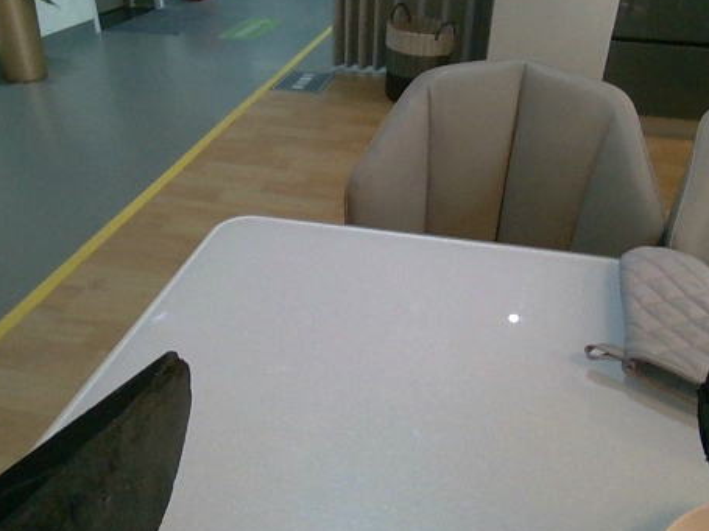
How far is the spot at x=533, y=293 to the spot at x=490, y=513? Give it in centimeters. Format: JSON
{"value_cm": 31.3}

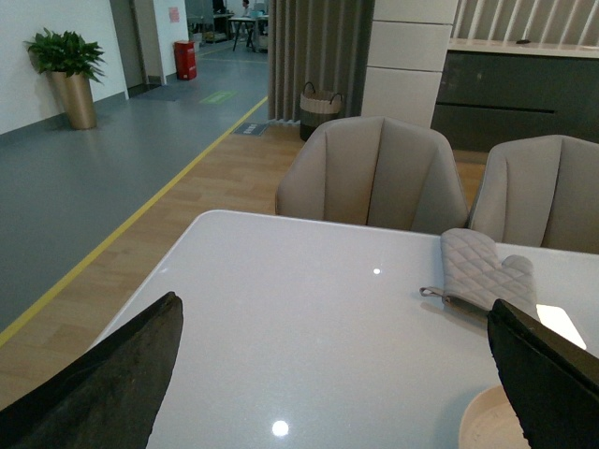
How far is the spot at x=458, y=285 to the spot at x=552, y=361? Give it in centimeters. Format: JSON
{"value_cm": 56.5}

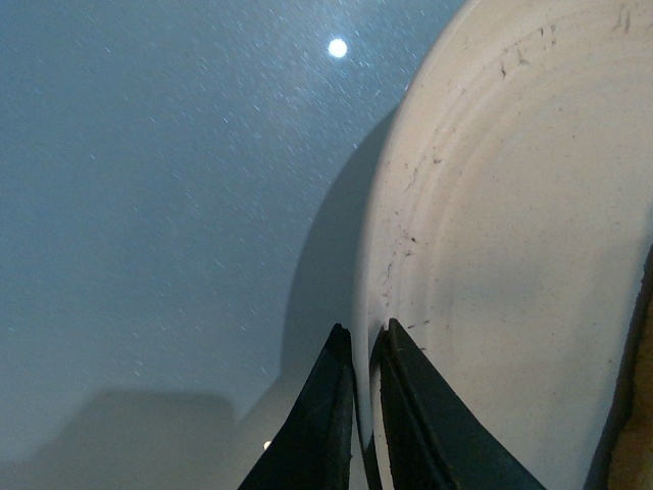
How far is the spot at x=543, y=217 to the spot at x=222, y=228? Give it in centimeters. Format: JSON
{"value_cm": 9.2}

